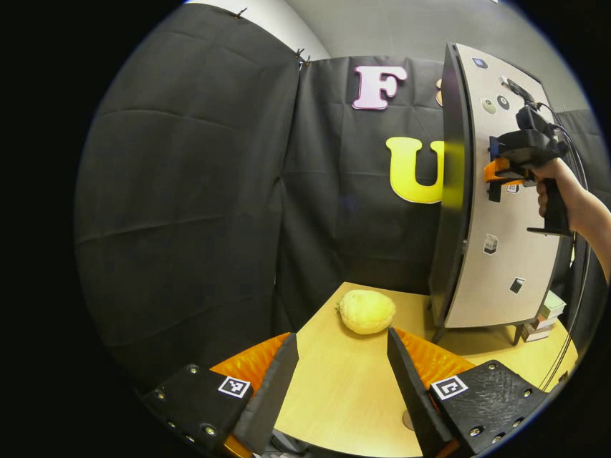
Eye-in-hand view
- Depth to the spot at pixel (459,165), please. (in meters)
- That's 0.413 m.
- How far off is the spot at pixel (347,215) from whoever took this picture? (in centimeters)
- Maybe 98.6 cm.
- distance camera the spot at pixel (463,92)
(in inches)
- Looks like 13.0 in.
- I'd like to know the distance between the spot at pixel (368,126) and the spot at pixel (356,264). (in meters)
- 0.717 m or so.
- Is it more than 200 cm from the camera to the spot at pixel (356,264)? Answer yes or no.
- no
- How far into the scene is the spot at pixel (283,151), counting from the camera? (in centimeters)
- 108.0 cm.
